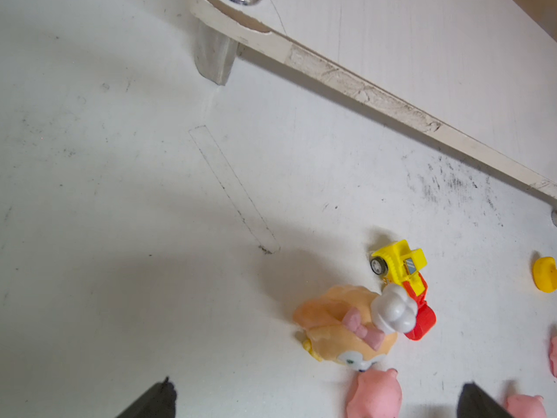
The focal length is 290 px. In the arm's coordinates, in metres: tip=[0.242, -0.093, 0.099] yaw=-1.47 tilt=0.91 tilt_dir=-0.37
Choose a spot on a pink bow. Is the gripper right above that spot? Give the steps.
Pink bow: at (366, 331)
Going straight down, the gripper lands at: (238, 369)
Offset right in the picture ≈ 0.044 m
Offset up in the picture ≈ 0.020 m
Picture right, in the arm's axes = (cos(yaw), sin(yaw)) = (cos(-1.47), sin(-1.47)) = (0.101, -0.995)
Picture up, in the arm's axes = (-sin(yaw), cos(yaw)) = (0.995, 0.101)
Move = offset right · picture right + offset up · picture up = 0.044 · (0.101, -0.995) + 0.020 · (0.995, 0.101) = (0.024, -0.042) m
Goal = tip + move = (0.242, -0.093) + (0.024, -0.042) = (0.266, -0.135) m
Distance to move = √(0.024² + (-0.042)²) = 0.048 m
Lined up (within 0.02 m)? 0.048 ≥ 0.02, so no
